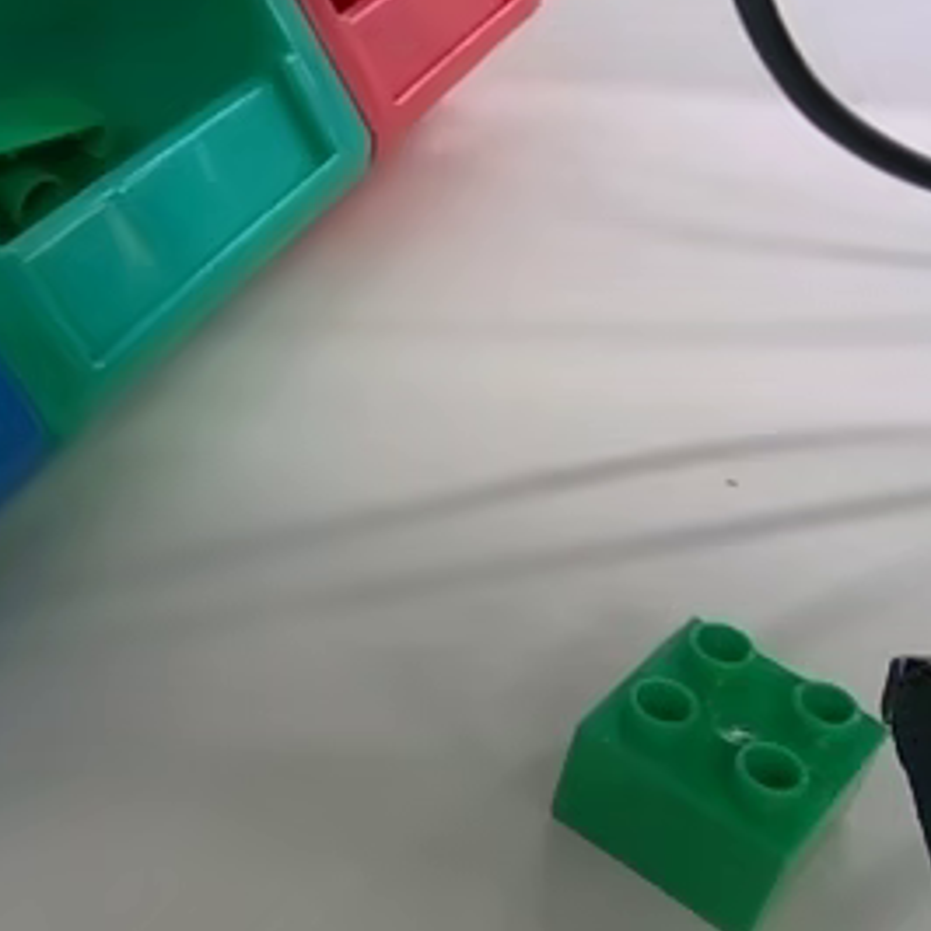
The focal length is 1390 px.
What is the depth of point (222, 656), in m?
0.213
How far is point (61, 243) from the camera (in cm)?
21.4
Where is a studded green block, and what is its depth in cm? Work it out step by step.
Location: (715, 761)
Edge pixels: (610, 693), (818, 835)
Size in the image = √((818 − 610)² + (835 − 693)²) = 252 px
True size ≈ 3.2 cm
Depth = focal length × true size / size in the image = 1390 × 3.2 / 252 = 17.7 cm
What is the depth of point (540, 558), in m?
0.236
